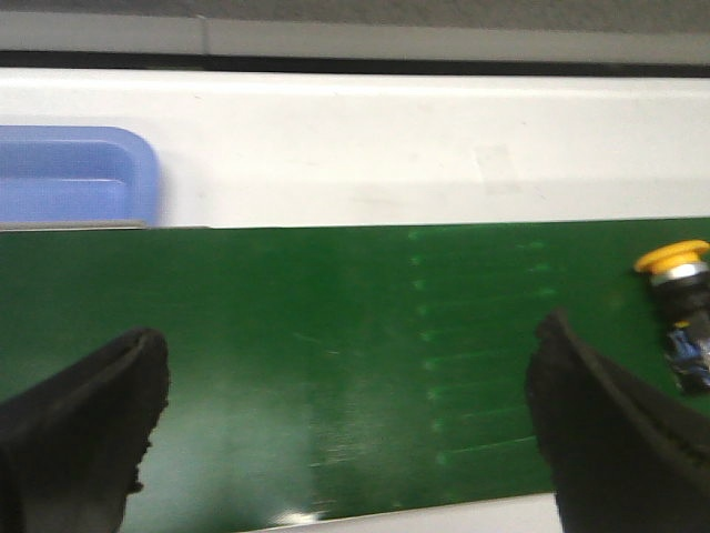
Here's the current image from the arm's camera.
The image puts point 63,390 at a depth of 75 millimeters.
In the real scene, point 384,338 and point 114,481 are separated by 207 millimeters, point to point.
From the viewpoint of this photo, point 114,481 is 85 millimeters away.
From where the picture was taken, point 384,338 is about 285 millimeters away.
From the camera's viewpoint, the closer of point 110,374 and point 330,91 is point 110,374.
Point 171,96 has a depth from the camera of 421 millimeters.
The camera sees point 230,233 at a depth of 299 millimeters.
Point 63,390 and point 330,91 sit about 398 millimeters from each other.
